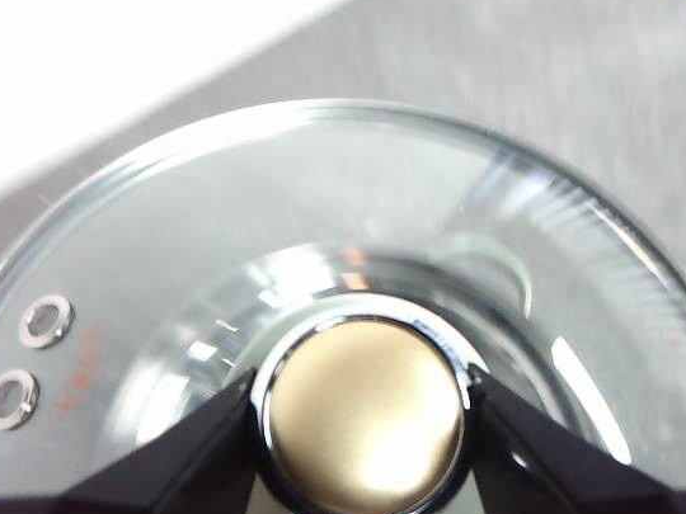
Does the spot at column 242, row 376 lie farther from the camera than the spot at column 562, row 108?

Nope.

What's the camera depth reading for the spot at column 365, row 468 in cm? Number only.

10.0

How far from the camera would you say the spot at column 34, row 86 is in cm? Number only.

54.2

